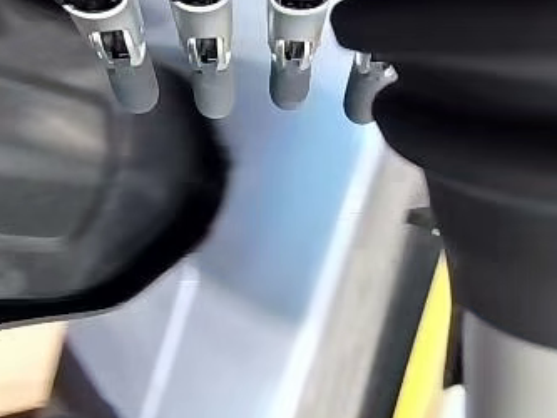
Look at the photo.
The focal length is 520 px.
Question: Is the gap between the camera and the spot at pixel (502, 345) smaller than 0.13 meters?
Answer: yes

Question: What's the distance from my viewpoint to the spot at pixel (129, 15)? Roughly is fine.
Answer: 0.14 meters

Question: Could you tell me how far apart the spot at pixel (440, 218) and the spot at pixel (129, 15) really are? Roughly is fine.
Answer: 0.11 meters

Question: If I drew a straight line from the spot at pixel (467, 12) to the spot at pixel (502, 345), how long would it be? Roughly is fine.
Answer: 0.04 meters

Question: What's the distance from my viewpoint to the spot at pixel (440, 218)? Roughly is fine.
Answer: 0.07 meters

